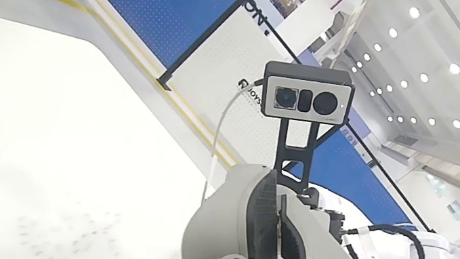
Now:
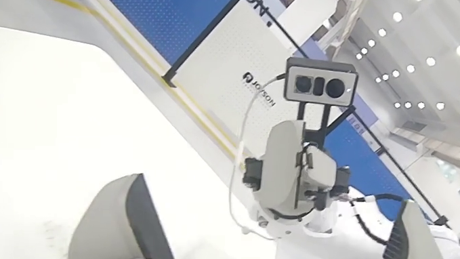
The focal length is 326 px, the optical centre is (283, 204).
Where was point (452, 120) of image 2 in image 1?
[443, 136]
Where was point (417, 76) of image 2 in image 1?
[410, 91]
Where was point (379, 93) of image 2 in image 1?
[373, 106]
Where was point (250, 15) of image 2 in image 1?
[248, 24]
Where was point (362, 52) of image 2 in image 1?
[357, 66]
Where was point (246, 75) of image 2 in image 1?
[242, 82]
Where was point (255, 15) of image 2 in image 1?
[253, 23]
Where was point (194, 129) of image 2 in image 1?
[187, 133]
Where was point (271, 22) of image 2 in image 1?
[269, 31]
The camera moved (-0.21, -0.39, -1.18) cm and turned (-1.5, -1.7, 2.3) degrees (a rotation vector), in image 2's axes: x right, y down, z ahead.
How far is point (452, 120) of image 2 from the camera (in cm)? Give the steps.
Same point in image 1: (443, 136)
Lens distortion: small
Corrected for the turn = (443, 136) rotated by (1.5, 1.7, -2.3) degrees = (453, 119)
Disparity in x = 453 - 452 = 1 px, too small to triangulate
Estimated depth ~ 714.6 cm
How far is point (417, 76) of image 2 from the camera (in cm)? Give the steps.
Same point in image 1: (410, 91)
Lens distortion: small
Corrected for the turn = (410, 91) rotated by (1.5, 1.7, -2.3) degrees = (418, 75)
Disparity in x = 418 - 417 = 1 px, too small to triangulate
Estimated depth ~ 686.9 cm
